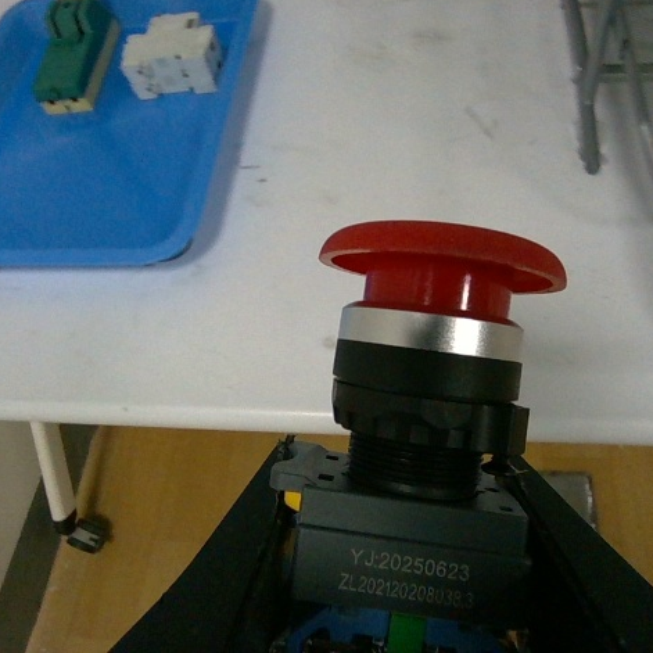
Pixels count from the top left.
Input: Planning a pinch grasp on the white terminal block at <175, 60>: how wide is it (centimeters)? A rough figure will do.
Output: About 9 centimeters
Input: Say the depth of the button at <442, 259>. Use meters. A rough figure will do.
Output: About 0.08 meters
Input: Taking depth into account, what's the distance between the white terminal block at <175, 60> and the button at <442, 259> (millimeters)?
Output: About 484 millimeters
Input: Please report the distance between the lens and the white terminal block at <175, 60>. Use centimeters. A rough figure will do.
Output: About 48 centimeters
